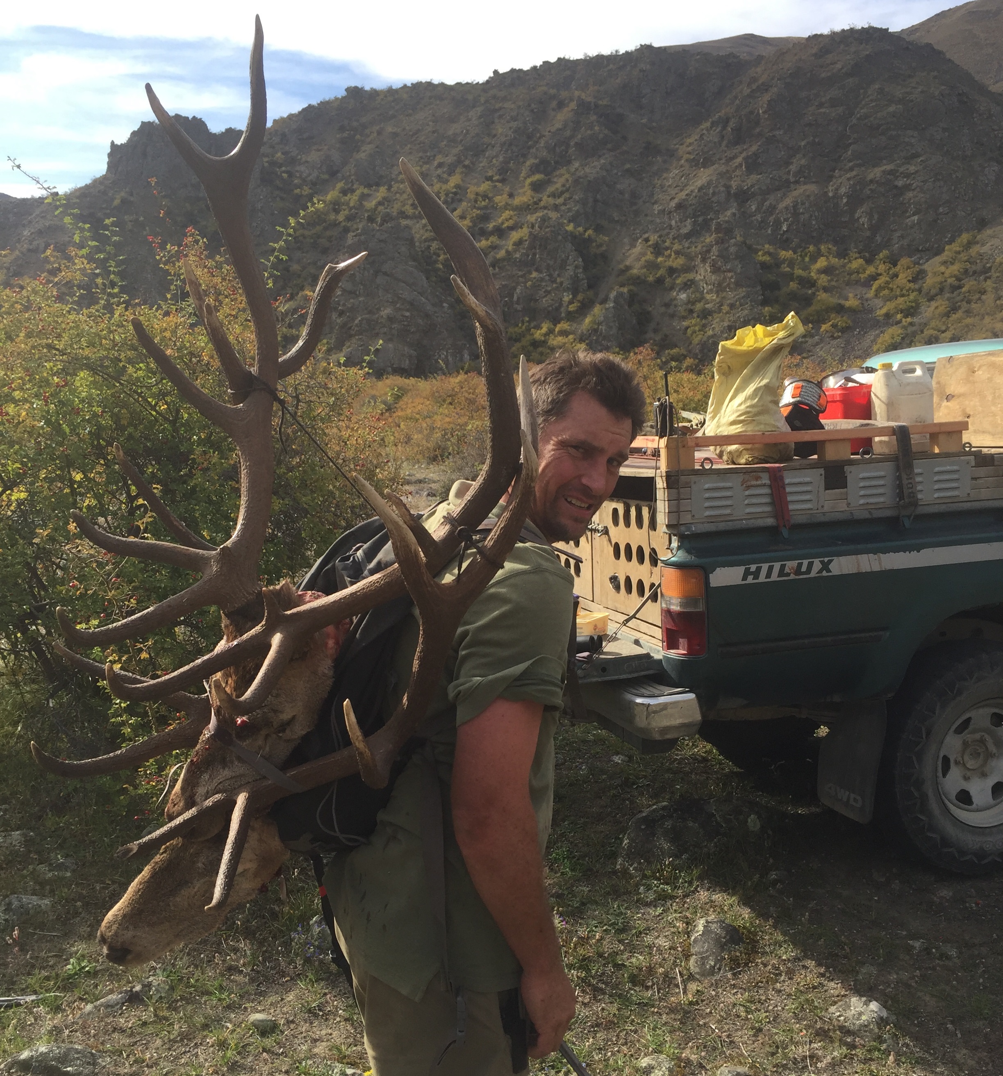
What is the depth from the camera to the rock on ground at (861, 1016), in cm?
311.5
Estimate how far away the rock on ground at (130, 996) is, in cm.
337.9
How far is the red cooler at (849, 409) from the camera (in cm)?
507.0
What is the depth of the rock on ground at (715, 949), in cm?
354.9
